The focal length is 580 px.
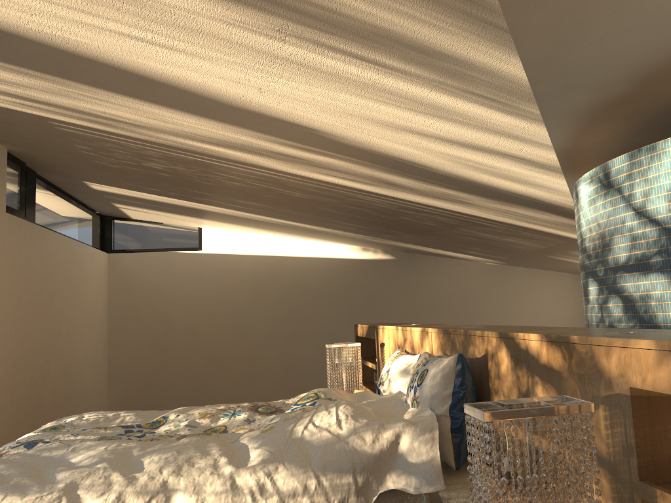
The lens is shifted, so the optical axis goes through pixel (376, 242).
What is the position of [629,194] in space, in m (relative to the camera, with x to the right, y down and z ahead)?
(1.15, -0.22, 2.63)

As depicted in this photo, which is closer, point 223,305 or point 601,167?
point 601,167

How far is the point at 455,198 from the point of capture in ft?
14.9

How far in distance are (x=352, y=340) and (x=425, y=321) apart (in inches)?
40.1

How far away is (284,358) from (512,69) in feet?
18.8

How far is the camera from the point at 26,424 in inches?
184

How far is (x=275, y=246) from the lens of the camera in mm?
7528

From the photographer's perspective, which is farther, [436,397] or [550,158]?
[550,158]

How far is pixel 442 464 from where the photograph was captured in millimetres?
2278

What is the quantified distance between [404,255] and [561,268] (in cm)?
212

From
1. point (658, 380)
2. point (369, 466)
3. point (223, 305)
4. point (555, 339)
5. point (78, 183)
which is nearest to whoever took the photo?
point (658, 380)

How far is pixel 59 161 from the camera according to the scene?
15.4 ft

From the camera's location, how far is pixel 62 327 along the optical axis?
5533 mm

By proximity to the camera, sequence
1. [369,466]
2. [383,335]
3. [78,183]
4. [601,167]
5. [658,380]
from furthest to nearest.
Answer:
[78,183]
[383,335]
[601,167]
[369,466]
[658,380]

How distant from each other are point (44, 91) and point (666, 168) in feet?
10.3

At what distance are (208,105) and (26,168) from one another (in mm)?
2808

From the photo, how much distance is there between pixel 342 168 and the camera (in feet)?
13.3

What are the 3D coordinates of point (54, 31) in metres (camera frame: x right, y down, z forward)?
(-1.35, -0.89, 2.43)

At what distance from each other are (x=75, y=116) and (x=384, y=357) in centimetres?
258

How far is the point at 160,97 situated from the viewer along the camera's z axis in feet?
10.0

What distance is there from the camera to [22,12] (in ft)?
7.51

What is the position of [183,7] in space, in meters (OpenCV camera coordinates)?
(-0.71, -0.87, 2.13)

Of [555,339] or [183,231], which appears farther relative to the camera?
[183,231]
